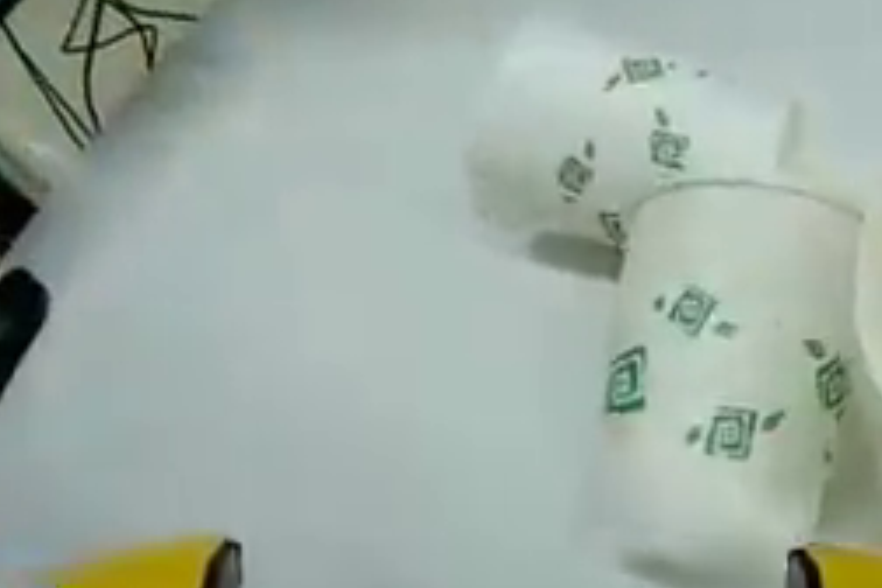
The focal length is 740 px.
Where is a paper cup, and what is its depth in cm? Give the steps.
Pixel: (593, 127)
Opposite edges: (609, 242), (654, 55)
Size in the image = √((654 - 609)² + (242 - 55)²) = 192 px
Actual size ≈ 5.6 cm
Distance from the camera = focal length · actual size / size in the image = 740 · 5.6 / 192 = 21.6 cm
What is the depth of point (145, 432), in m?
0.284
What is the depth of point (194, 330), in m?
0.310
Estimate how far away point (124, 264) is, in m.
0.366
